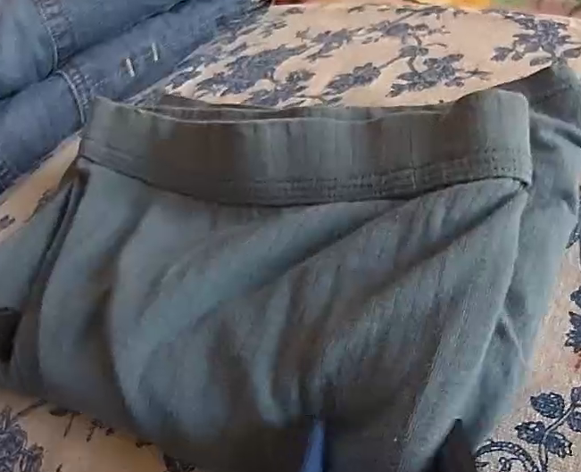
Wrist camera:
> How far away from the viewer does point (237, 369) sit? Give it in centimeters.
approximately 13 centimeters
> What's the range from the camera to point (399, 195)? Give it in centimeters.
approximately 16 centimeters
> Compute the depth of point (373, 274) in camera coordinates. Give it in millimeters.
approximately 141 millimeters
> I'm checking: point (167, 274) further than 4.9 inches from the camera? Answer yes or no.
yes
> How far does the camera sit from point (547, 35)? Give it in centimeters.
approximately 28 centimeters
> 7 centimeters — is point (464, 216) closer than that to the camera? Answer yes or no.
no
